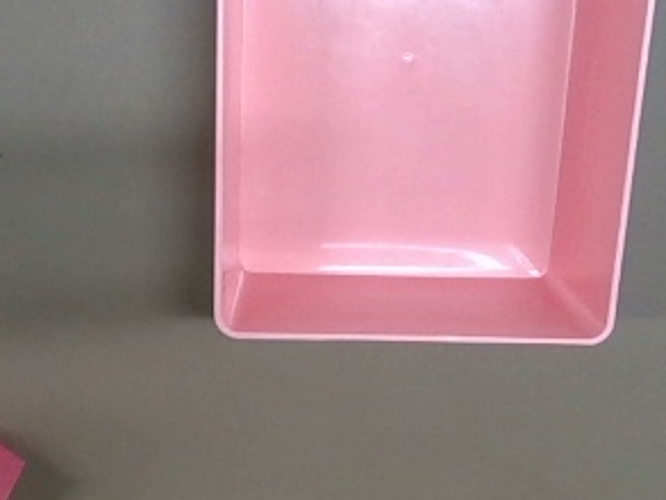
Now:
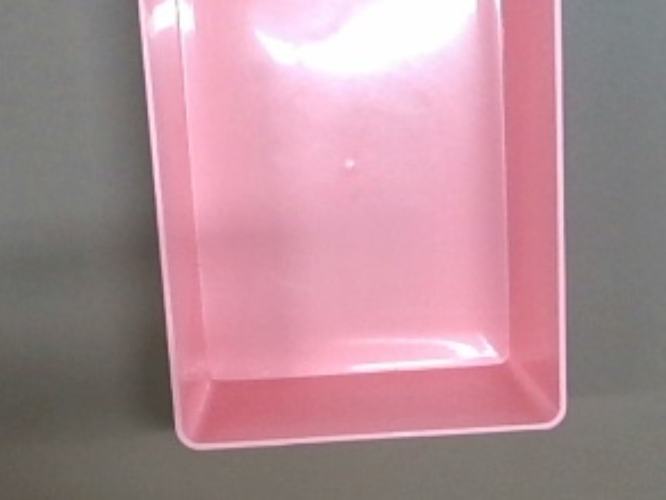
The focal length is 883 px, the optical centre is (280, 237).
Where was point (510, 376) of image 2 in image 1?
[549, 290]
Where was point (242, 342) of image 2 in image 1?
[277, 233]
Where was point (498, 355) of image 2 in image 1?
[537, 269]
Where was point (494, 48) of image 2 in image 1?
out of view
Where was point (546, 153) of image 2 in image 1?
[625, 62]
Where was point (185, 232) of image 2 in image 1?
[234, 114]
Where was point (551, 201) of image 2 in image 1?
[624, 112]
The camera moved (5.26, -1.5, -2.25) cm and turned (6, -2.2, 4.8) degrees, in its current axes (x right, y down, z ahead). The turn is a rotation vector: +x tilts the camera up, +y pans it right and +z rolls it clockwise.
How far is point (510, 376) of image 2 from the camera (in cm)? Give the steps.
Match in image 1: (549, 290)
Lens distortion: small
Corrected for the turn = (549, 290) rotated by (-6, 2.2, -4.8) degrees = (597, 360)
Parallax in x = 597 - 510 = 87 px
Pixels from centre = 597 - 280 = 317 px
Depth = (focal length × move right - pixels from centre × move ahead) / parallax = (883 × 5.26 - 317 × (-2.25)) / 87 = (4644.58 - (-713.25)) / 87 = 5357.83 / 87 = 61.6 cm
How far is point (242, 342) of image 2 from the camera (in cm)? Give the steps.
Match in image 1: (277, 233)
Lens distortion: small
Corrected for the turn = (277, 233) rotated by (-6, 2.2, -4.8) degrees = (315, 325)
Parallax in x = 315 - 242 = 73 px
Pixels from centre = 315 - 280 = 35 px
Depth = (focal length × move right - pixels from centre × move ahead) / parallax = (883 × 5.26 - 35 × (-2.25)) / 73 = (4644.58 - (-78.75)) / 73 = 4723.33 / 73 = 64.7 cm
